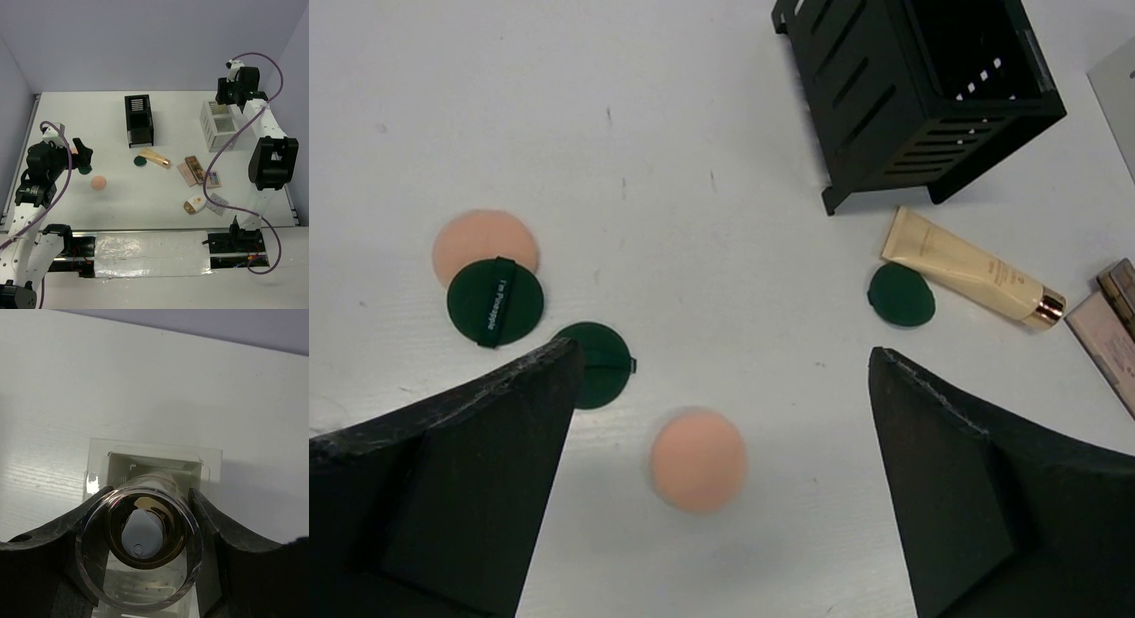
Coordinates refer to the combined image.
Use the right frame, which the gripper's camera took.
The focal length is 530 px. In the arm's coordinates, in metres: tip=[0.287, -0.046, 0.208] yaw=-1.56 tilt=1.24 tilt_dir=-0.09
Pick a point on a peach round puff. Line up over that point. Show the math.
Peach round puff: pixel (698, 459)
Where the gripper would land: (644, 428)
Offset right in the image ≈ 0.035 m
Offset up in the image ≈ -0.018 m
Image right, in the arm's axes = (cos(yaw), sin(yaw)) = (cos(-1.56), sin(-1.56)) = (0.011, -1.000)
Image up, in the arm's axes = (-sin(yaw), cos(yaw)) = (1.000, 0.011)
Move = offset right * image right + offset up * image up = 0.035 * (0.011, -1.000) + (-0.018) * (1.000, 0.011) = (-0.018, -0.035) m
Target = tip + move = (0.287, -0.046) + (-0.018, -0.035) = (0.269, -0.081) m
Distance to move = sqrt((-0.018)^2 + (-0.035)^2) = 0.039 m
Lined up to begin with (within 0.02 m)? 0.039 >= 0.02, so no
